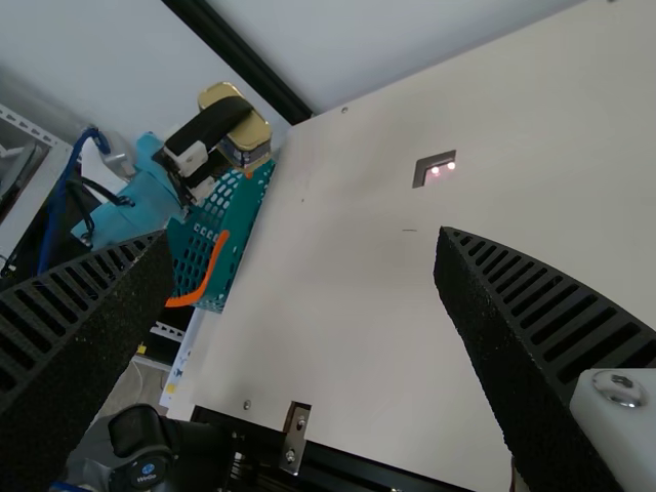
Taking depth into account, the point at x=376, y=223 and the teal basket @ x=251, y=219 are 0.31 meters apart.
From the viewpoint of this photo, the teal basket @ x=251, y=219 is 0.79 meters away.
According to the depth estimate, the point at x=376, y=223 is 0.58 meters from the camera.
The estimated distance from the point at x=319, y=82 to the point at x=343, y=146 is 0.18 meters.
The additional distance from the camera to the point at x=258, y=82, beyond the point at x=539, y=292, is 0.71 meters.
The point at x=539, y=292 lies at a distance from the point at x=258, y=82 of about 0.81 meters.
